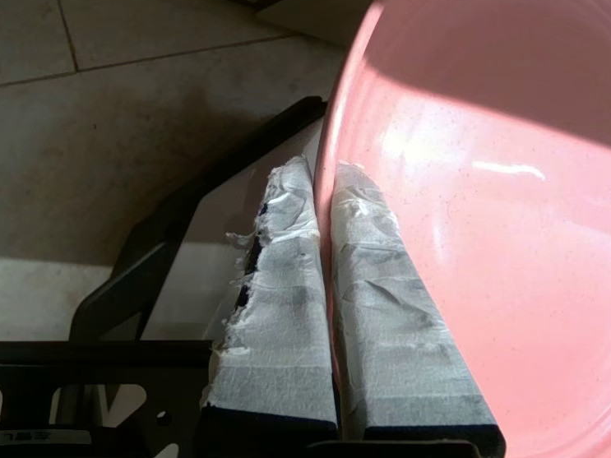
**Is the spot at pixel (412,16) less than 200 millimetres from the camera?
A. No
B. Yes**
B. Yes

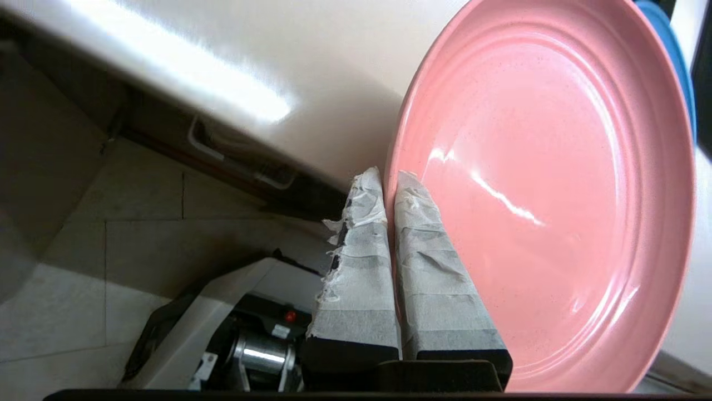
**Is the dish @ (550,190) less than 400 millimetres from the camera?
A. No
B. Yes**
B. Yes

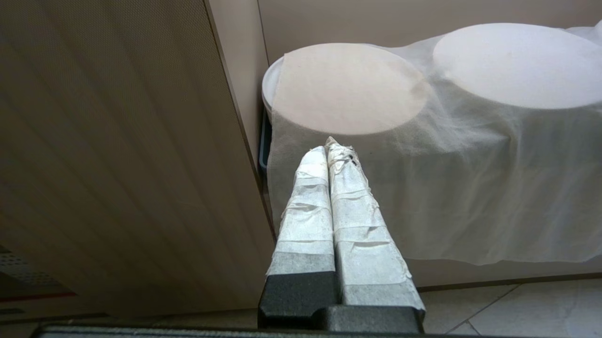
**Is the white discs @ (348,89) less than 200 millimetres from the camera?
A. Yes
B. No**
B. No

